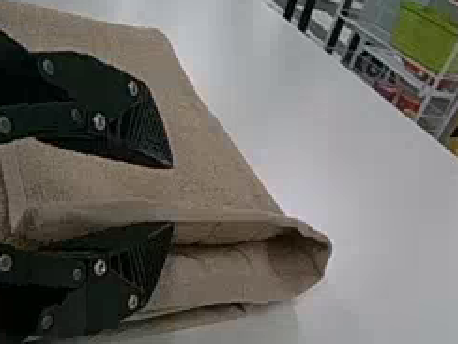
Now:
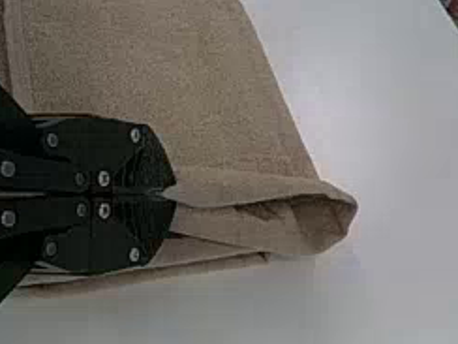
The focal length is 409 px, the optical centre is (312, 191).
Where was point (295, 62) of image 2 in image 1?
[265, 146]
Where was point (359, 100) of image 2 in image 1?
[328, 167]
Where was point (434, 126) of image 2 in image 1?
[397, 177]
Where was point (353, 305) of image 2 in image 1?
[379, 334]
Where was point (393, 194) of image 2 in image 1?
[381, 236]
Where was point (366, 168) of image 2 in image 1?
[352, 218]
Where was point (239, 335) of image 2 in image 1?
out of view
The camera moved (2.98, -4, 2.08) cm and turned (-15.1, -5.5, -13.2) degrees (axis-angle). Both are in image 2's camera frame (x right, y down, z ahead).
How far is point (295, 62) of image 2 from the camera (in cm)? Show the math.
In image 1: (265, 146)
Lens distortion: small
Corrected for the turn = (265, 146) rotated by (15.1, 5.5, 13.2) degrees = (328, 27)
Parallax in y = 27 − 62 = -35 px
Pixels from centre = 27 − 191 = -164 px
Depth = (focal length × move down − pixels from centre × move ahead) ÷ parallax = (409 × (-4) − (-164) × 2.08) ÷ (-35) = (-1636 − (-341.12)) ÷ (-35) = -1294.88 ÷ (-35) = 37.0 cm
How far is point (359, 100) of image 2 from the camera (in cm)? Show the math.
In image 1: (328, 167)
Lens distortion: small
Corrected for the turn = (328, 167) rotated by (15.1, 5.5, 13.2) degrees = (388, 64)
Parallax in y = 64 − 100 = -36 px
Pixels from centre = 64 − 191 = -127 px
Depth = (focal length × move down − pixels from centre × move ahead) ÷ parallax = (409 × (-4) − (-127) × 2.08) ÷ (-36) = (-1636 − (-264.16)) ÷ (-36) = -1371.84 ÷ (-36) = 38.1 cm
